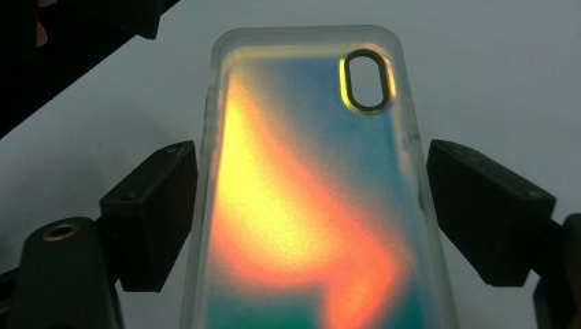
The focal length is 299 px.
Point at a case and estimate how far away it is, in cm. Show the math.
Pixel: (301, 137)
Edges: (199, 176), (426, 176)
Apparent size = 426 - 199 = 227 px
Physical size: about 6.7 cm
Depth = focal length * physical size / apparent size = 299 * 6.7 / 227 = 8.8 cm
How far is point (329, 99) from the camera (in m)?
0.098
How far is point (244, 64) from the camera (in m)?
0.101
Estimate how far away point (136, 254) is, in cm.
6.8
